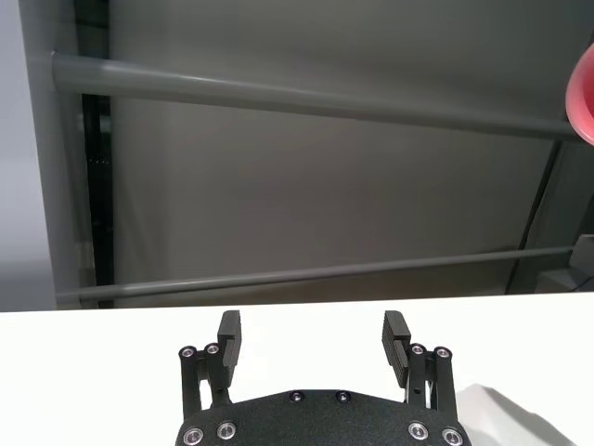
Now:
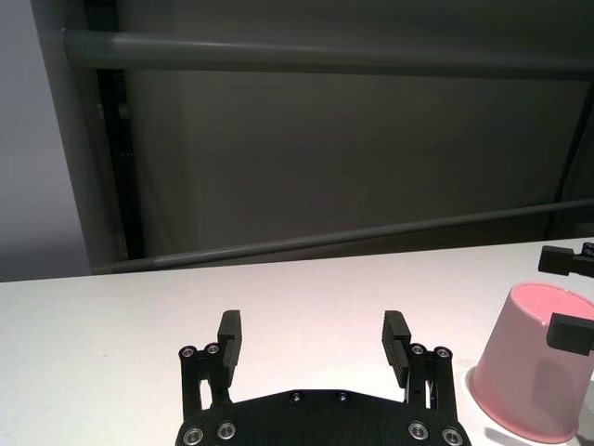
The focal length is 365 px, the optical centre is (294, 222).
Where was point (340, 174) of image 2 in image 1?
[318, 210]
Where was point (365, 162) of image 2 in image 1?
[343, 200]
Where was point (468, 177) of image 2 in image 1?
[440, 220]
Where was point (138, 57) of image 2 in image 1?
[127, 85]
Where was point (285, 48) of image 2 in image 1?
[273, 89]
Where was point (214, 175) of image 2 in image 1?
[193, 203]
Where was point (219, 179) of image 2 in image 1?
[197, 208]
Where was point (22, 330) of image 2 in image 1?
out of view
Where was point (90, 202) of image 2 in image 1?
[61, 226]
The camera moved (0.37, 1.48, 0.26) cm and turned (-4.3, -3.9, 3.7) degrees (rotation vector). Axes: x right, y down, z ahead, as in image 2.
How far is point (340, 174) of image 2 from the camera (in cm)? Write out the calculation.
Match in image 1: (318, 210)
Lens distortion: small
With the camera's turn undone = (318, 210) rotated by (4.3, 3.9, -3.7) degrees = (342, 180)
Disparity in y = 180 - 174 = 6 px, too small to triangulate
Depth by eye: about 92.2 cm
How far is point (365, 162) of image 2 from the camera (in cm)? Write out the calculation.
Match in image 1: (343, 200)
Lens distortion: small
With the camera's turn undone = (343, 200) rotated by (4.3, 3.9, -3.7) degrees = (367, 168)
Disparity in y = 168 - 162 = 6 px, too small to triangulate
Depth by eye: about 93.4 cm
